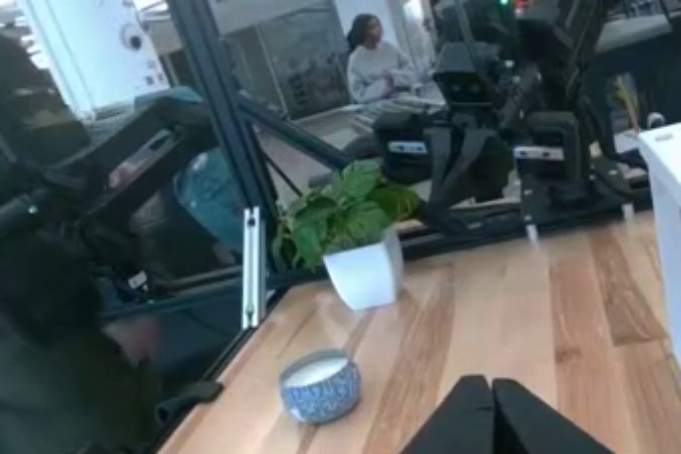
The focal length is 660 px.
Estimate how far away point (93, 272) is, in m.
0.863
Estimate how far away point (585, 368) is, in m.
0.460
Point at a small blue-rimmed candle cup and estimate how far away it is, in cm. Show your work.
Position in the image: (322, 378)
Edge pixels: (283, 400), (357, 375)
Apparent size = sqrt((357 - 283)^2 + (400 - 375)^2) = 78 px
True size: about 5.7 cm
Distance = focal length * true size / apparent size = 660 * 5.7 / 78 = 48.2 cm
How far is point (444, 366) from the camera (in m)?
0.516
